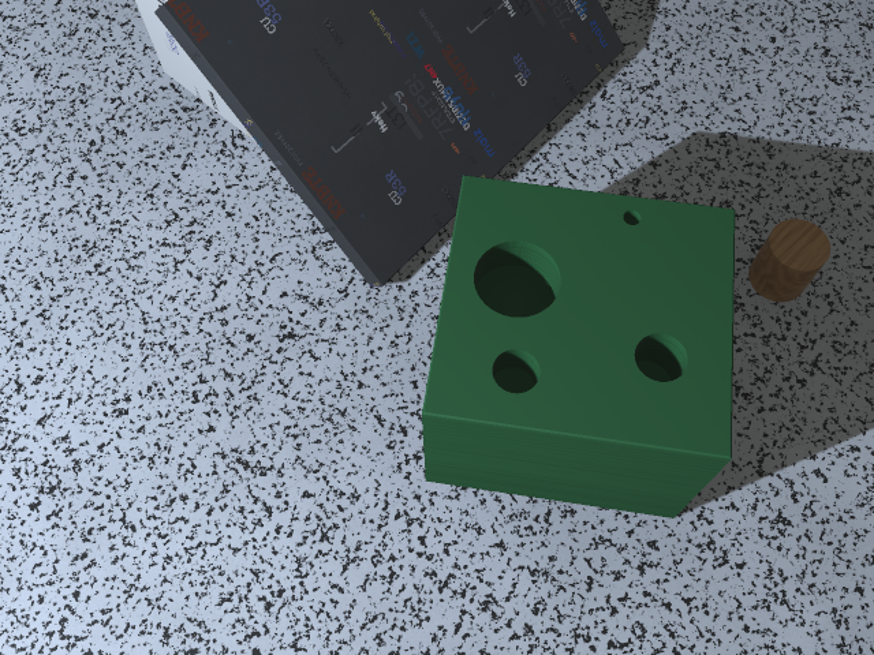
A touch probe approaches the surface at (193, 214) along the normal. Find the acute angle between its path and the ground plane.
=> 90 degrees
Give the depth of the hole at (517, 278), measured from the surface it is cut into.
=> 1.3 centimeters
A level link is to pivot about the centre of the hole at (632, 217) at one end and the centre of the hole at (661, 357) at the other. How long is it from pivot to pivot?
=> 4.3 centimeters
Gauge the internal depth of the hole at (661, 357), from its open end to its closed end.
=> 1.8 centimeters
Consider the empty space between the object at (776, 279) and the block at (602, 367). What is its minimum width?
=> 2.6 centimeters
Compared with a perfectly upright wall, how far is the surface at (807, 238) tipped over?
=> 90 degrees
